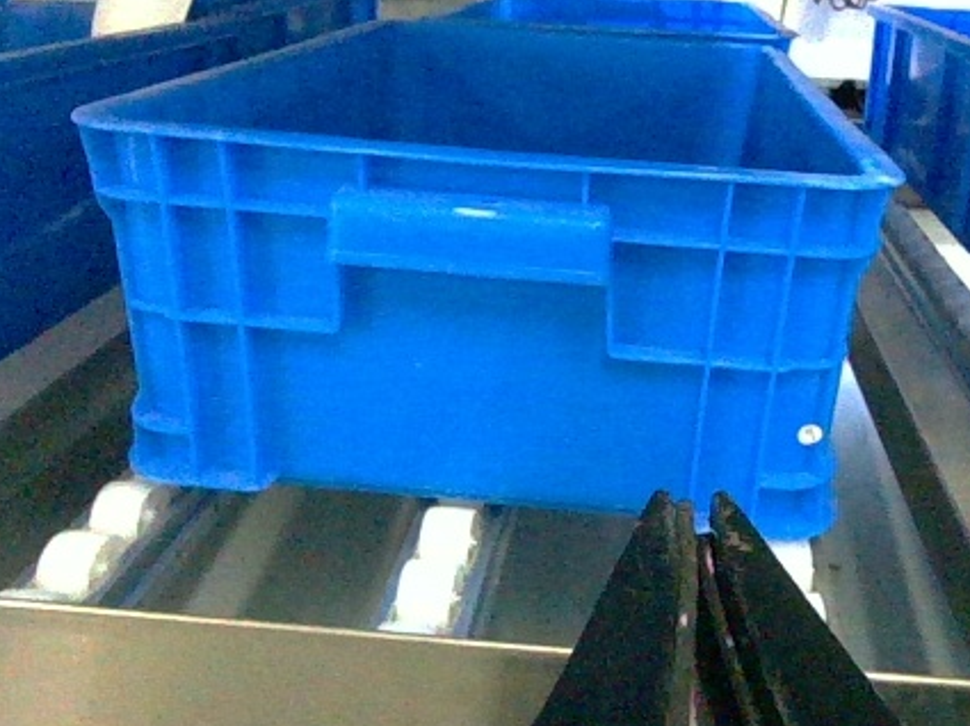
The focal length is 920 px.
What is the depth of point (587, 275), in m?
0.34
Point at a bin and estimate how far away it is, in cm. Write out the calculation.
Pixel: (475, 265)
Edge pixels: (108, 215), (858, 280)
Span in the image = √((858 − 108)² + (280 − 215)²) = 753 px
Real span ≈ 29.8 cm
Distance from the camera = focal length × real span / span in the image = 920 × 29.8 / 753 = 36.4 cm
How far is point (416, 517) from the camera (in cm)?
41.7
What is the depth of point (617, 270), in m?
0.35
